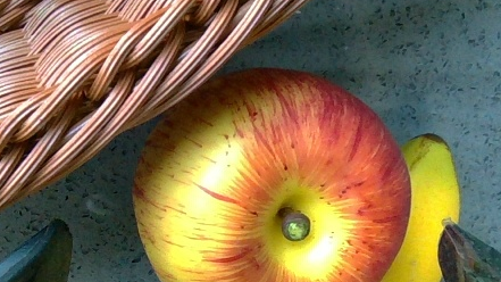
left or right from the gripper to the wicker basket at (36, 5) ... left
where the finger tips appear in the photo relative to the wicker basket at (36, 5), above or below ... below
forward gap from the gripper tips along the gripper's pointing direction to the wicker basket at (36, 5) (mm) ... 61
